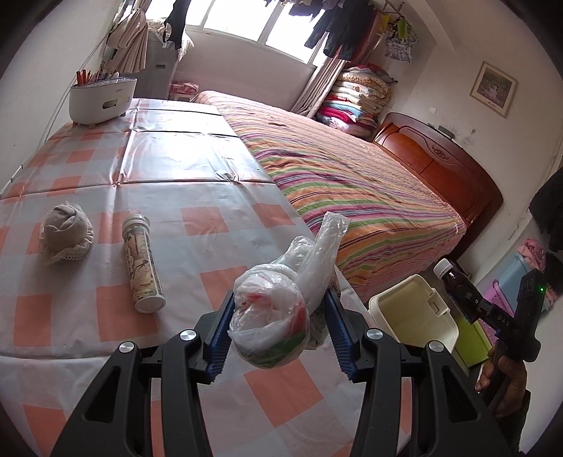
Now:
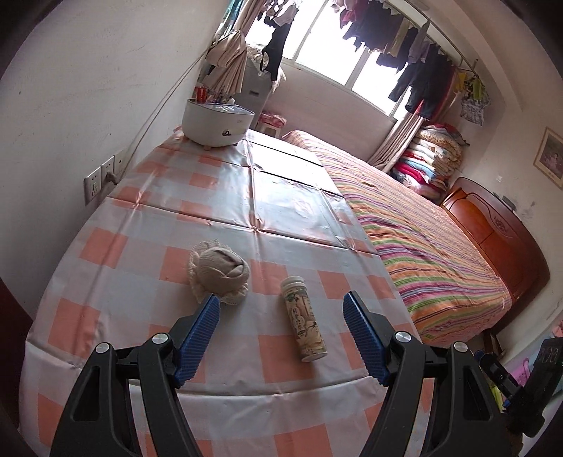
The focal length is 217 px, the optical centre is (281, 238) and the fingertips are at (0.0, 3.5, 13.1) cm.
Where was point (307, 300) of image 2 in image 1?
[142, 237]
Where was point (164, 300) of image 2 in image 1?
[27, 272]
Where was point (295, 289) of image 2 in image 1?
[129, 228]
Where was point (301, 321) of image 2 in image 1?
[130, 261]
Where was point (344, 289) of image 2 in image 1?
[214, 222]
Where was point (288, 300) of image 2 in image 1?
[125, 242]
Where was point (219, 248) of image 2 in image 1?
[58, 205]
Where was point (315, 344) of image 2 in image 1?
[142, 287]
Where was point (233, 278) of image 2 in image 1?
[64, 230]
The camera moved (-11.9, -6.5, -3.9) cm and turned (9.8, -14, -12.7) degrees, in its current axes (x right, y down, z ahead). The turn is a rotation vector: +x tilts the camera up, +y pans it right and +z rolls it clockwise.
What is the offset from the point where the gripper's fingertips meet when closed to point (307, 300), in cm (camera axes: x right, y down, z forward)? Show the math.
Same point in image 1: (142, 237)
Lens distortion: too large to triangulate
Depth by eye ≈ 24.4 cm
Right of the camera ≈ 3.1 cm
Down from the camera ≈ 7.2 cm
From the fingertips = (right, down, depth) - fingertips = (3.1, 7.2, 24.4) - (0.0, 3.5, 13.1) = (3.1, 3.7, 11.3) cm
Between the fingers? no
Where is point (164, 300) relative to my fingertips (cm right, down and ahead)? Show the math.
Same point in image 1: (27, 272)
Lens distortion: too large to triangulate
Depth by eye ≈ 19.8 cm
Right of the camera ≈ -12.3 cm
Down from the camera ≈ 6.5 cm
From the fingertips = (right, down, depth) - fingertips = (-12.3, 6.5, 19.8) - (0.0, 3.5, 13.1) = (-12.3, 3.0, 6.7) cm
Between the fingers? no
